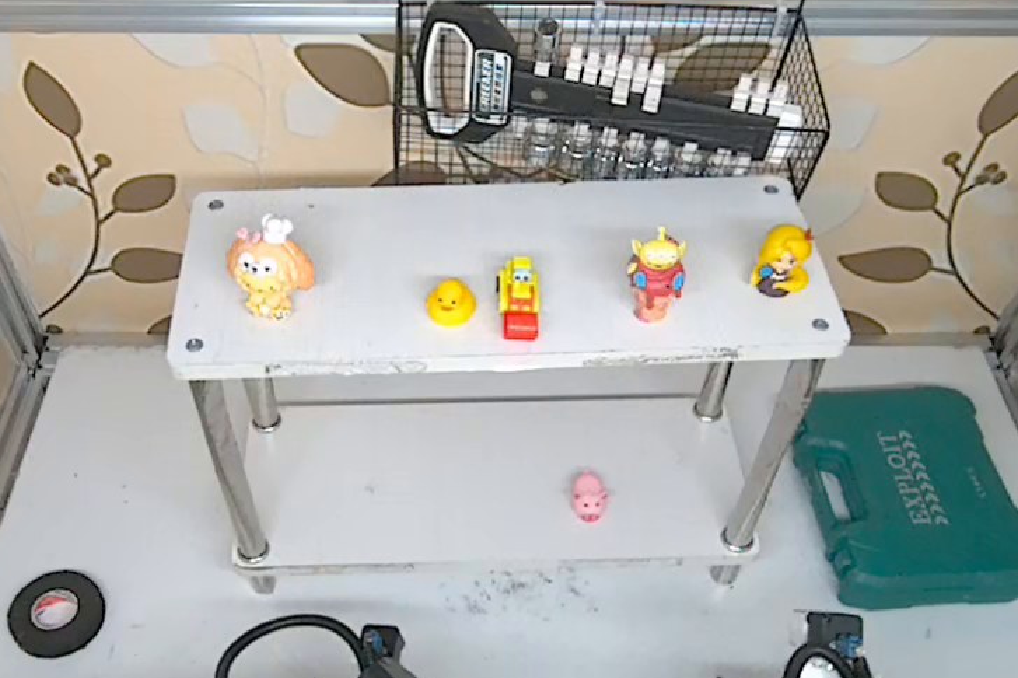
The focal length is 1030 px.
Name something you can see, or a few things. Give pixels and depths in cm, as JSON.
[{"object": "yellow rubber duck", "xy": [451, 301], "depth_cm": 73.9}, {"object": "yellow red toy car", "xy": [518, 282], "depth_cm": 75.0}, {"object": "yellow bear toy", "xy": [782, 268], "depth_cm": 76.1}, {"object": "pink pig toy", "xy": [588, 497], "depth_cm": 97.6}, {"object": "orange cat toy", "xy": [268, 271], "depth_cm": 72.2}, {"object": "alien figure toy", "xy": [657, 272], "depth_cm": 71.7}]
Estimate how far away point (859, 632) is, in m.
0.717
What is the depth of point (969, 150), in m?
1.058
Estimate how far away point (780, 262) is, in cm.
75.1
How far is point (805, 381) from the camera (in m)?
0.790
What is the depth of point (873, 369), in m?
1.207
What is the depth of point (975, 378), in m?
1.194
